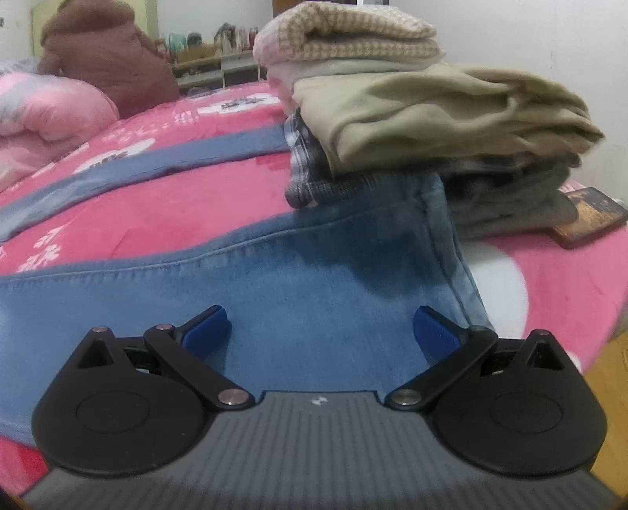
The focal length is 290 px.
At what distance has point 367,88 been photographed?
14.0 centimetres

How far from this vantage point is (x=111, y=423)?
0.04 m

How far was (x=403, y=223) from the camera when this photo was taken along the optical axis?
6.75 inches

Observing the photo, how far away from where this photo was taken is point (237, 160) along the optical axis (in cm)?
39.1

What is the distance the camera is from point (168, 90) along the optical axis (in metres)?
1.04

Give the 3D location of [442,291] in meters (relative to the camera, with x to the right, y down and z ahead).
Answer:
(0.071, 0.029, 0.159)

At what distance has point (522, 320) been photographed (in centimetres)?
14.9

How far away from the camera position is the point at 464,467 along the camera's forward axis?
3.4 centimetres

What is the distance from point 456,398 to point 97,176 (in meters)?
0.54

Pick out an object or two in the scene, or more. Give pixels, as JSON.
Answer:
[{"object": "dark book", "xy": [588, 216]}]

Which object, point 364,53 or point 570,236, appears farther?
point 364,53

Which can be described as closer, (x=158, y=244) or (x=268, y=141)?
(x=158, y=244)

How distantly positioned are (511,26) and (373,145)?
127.3 centimetres

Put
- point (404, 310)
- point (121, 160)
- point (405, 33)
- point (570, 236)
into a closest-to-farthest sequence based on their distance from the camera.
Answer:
point (404, 310), point (570, 236), point (405, 33), point (121, 160)

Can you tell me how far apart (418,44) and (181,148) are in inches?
16.19

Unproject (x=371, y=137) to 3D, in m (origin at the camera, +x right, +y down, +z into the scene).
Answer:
(0.025, -0.049, 0.133)

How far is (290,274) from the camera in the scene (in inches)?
7.03

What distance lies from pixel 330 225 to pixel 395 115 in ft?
0.26
